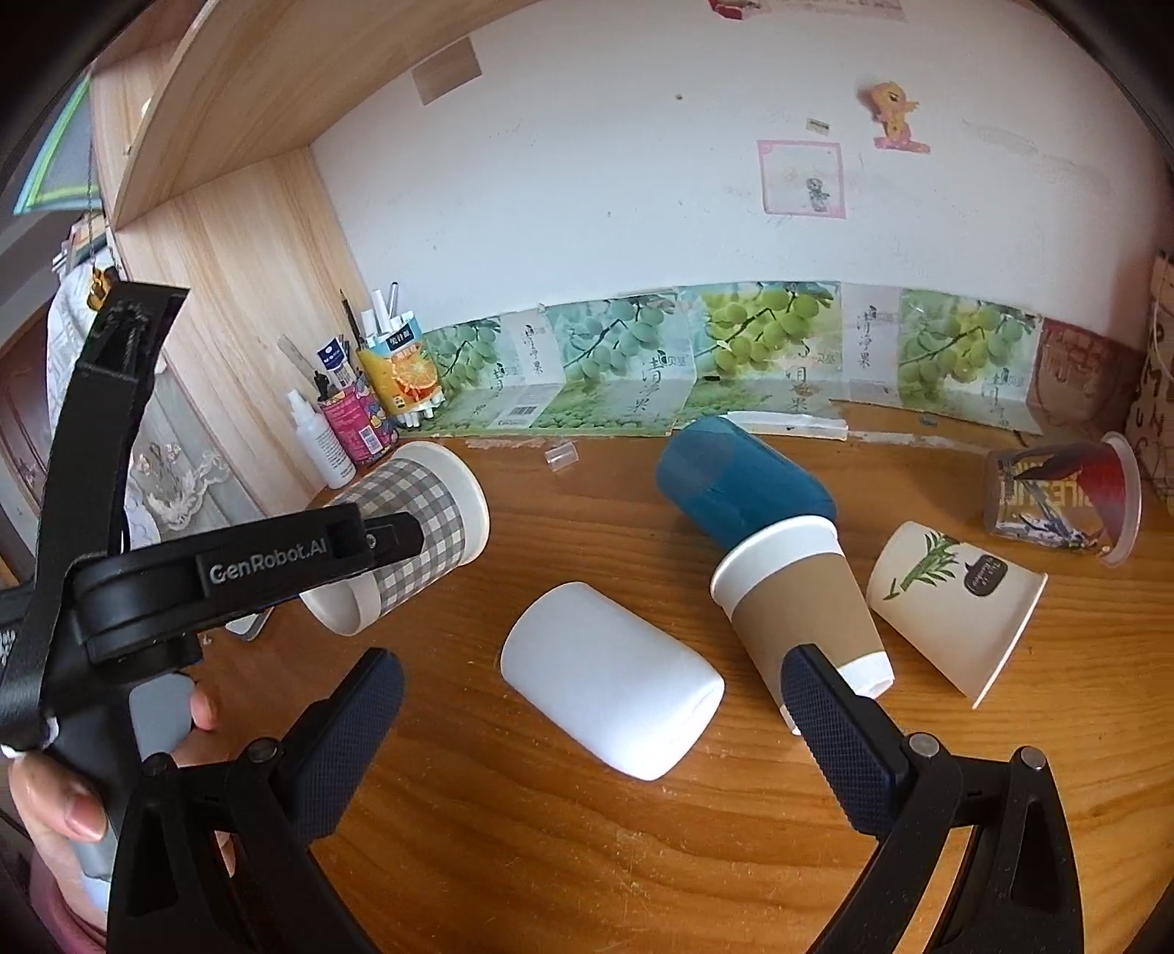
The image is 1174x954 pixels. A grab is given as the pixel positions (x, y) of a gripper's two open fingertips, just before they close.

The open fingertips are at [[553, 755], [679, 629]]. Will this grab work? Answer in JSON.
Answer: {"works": true}

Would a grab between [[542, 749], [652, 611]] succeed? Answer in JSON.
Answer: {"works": true}

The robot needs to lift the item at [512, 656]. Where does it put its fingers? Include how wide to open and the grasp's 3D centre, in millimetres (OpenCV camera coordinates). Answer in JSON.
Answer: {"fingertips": [[553, 752], [668, 625]], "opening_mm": 84, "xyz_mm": [9, 79, 202]}

